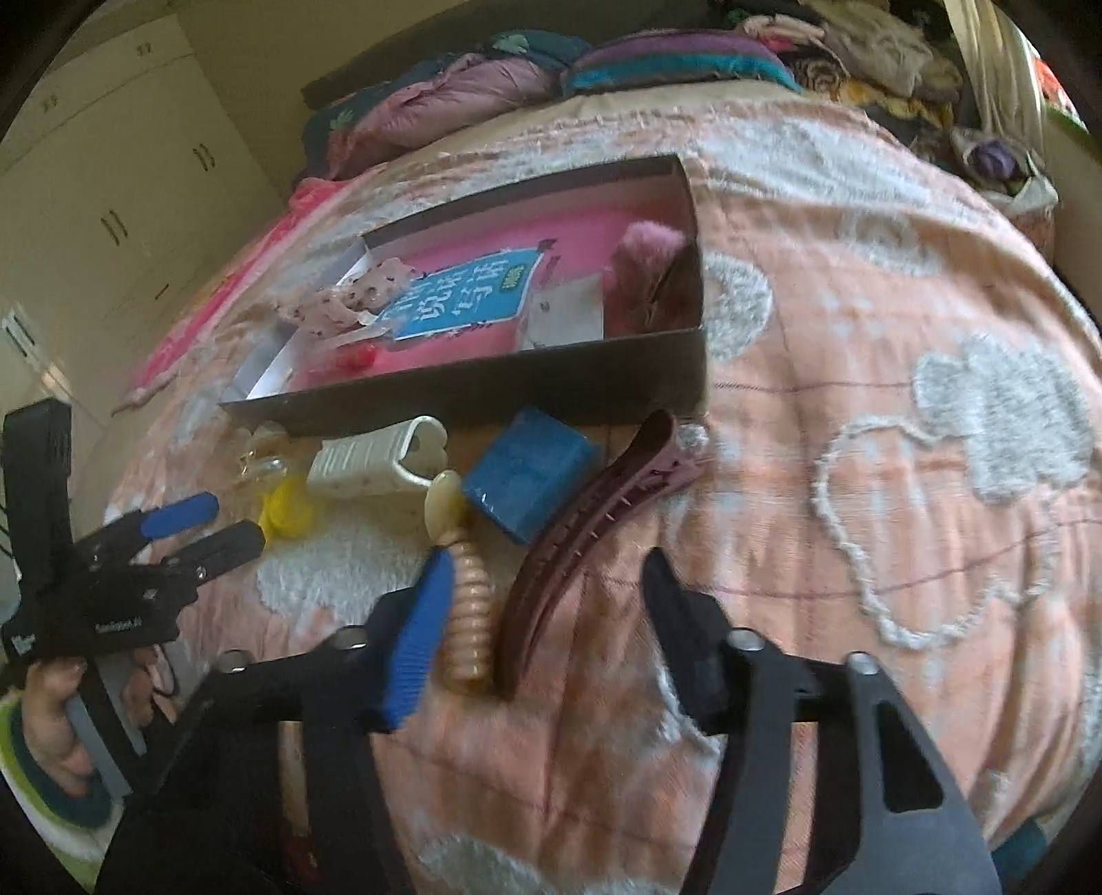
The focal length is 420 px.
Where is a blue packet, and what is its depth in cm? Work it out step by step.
Position in the image: (530, 474)
Edges: (491, 520), (569, 426)
Apparent span = sqrt((569 - 491)^2 + (520 - 426)^2) = 122 px
Actual span ≈ 4.1 cm
Depth = focal length * actual span / apparent span = 420 * 4.1 / 122 = 14.1 cm
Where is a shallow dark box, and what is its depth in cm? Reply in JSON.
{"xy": [481, 396], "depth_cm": 16.1}
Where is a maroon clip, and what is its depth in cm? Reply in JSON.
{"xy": [586, 530], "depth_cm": 12.4}
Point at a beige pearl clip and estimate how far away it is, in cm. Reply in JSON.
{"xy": [468, 606], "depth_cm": 13.3}
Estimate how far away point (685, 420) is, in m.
0.153
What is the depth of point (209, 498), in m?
0.210
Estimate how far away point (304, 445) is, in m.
0.222
